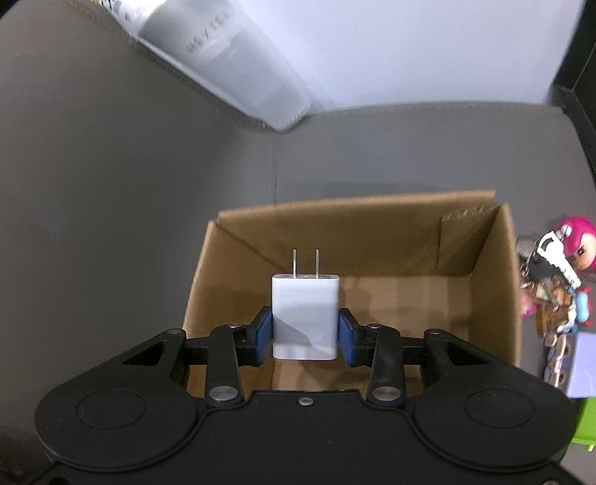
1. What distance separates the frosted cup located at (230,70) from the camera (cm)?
roughly 20.5 cm
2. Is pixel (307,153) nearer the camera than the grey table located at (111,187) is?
no
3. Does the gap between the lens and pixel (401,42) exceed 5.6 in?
yes
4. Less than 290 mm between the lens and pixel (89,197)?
yes
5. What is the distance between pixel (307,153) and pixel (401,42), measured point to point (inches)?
roughly 6.1 in
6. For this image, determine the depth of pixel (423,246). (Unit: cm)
roughly 15.2 cm
